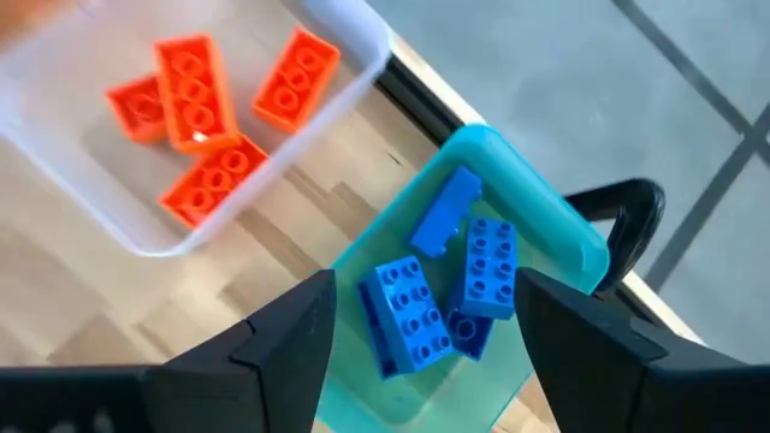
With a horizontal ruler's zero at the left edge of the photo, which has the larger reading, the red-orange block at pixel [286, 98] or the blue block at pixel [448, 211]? the blue block
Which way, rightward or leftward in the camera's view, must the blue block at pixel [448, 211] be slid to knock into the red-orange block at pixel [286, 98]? leftward
